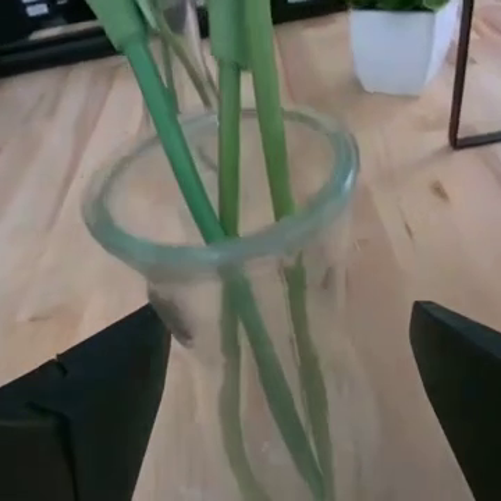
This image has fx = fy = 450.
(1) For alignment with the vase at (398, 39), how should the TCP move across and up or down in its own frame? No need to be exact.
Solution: Right 9 centimetres, up 8 centimetres.
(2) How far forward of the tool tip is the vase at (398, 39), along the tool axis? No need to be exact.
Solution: Around 27 centimetres.
